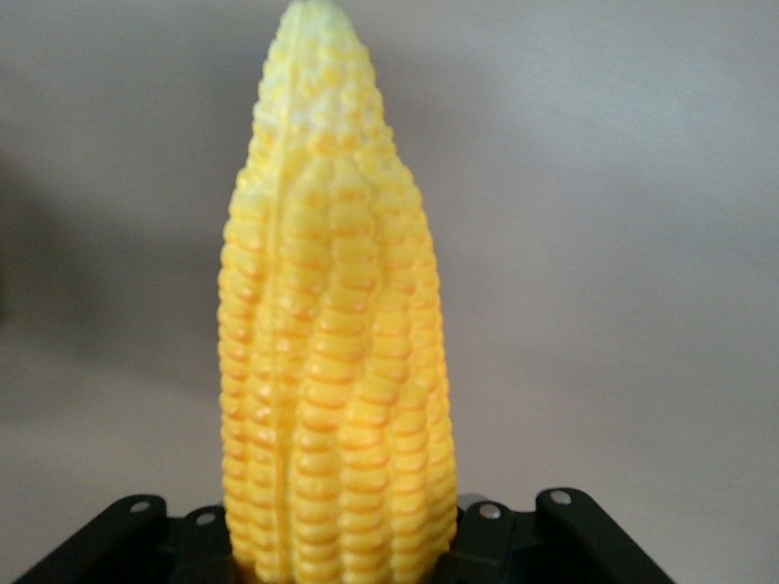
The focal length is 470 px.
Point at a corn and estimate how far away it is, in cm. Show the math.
Position in the image: (342, 487)
Edges: (219, 297), (437, 289)
Span in pixels = √((437 - 219)² + (297 - 289)²) = 218 px
Real span ≈ 4.2 cm
Distance = focal length · real span / span in pixels = 470 · 4.2 / 218 = 9.1 cm
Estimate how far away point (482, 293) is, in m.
0.287
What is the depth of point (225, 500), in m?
0.096
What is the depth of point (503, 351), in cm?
30.2
